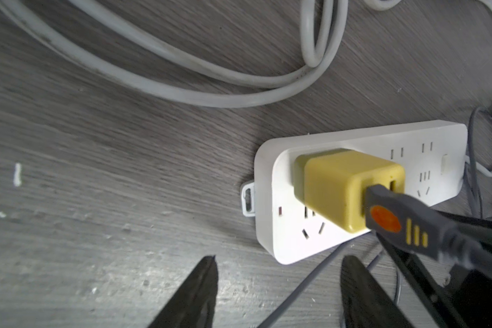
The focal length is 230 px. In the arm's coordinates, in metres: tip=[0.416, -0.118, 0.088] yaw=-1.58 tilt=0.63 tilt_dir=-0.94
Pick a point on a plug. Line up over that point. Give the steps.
Plug: at (401, 222)
Spot straight below the gripper: (223, 211)
Offset right in the image ≈ 0.050 m
Offset up in the image ≈ 0.015 m (measured parallel to the ground, though from here the point appears below the landing spot)
Image right, in the arm's axes = (cos(yaw), sin(yaw)) = (cos(-1.58), sin(-1.58)) = (-0.009, -1.000)
Image up, in the arm's axes = (-sin(yaw), cos(yaw)) = (1.000, -0.009)
Move = offset right × image right + offset up × image up = 0.050 × (-0.009, -1.000) + 0.015 × (1.000, -0.009) = (0.015, -0.050) m
Goal = tip + move = (0.416, -0.118) + (0.015, -0.050) = (0.431, -0.168) m
Distance to move = √(0.015² + (-0.050)²) = 0.052 m
Lined up before the move (within 0.02 m)? 0.052 ≥ 0.02, so no
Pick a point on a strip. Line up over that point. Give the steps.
Strip: at (441, 140)
Spot straight below the gripper: (223, 211)
Offset right in the image ≈ 0.197 m
Offset up in the image ≈ 0.035 m
Image right, in the arm's axes = (cos(yaw), sin(yaw)) = (cos(-1.58), sin(-1.58)) = (-0.009, -1.000)
Image up, in the arm's axes = (-sin(yaw), cos(yaw)) = (1.000, -0.009)
Move = offset right × image right + offset up × image up = 0.197 × (-0.009, -1.000) + 0.035 × (1.000, -0.009) = (0.033, -0.197) m
Goal = tip + move = (0.416, -0.118) + (0.033, -0.197) = (0.449, -0.315) m
Distance to move = √(0.033² + (-0.197)²) = 0.200 m
Lined up before the move (within 0.02 m)? 0.200 ≥ 0.02, so no
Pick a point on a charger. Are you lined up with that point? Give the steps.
Charger: at (344, 187)
Spot straight below the gripper: (223, 211)
Offset right in the image ≈ 0.035 m
Offset up in the image ≈ 0.028 m
Image right, in the arm's axes = (cos(yaw), sin(yaw)) = (cos(-1.58), sin(-1.58)) = (-0.009, -1.000)
Image up, in the arm's axes = (-sin(yaw), cos(yaw)) = (1.000, -0.009)
Move = offset right × image right + offset up × image up = 0.035 × (-0.009, -1.000) + 0.028 × (1.000, -0.009) = (0.028, -0.035) m
Goal = tip + move = (0.416, -0.118) + (0.028, -0.035) = (0.444, -0.153) m
Distance to move = √(0.028² + (-0.035)²) = 0.045 m
Lined up (within 0.02 m)? 0.045 ≥ 0.02, so no
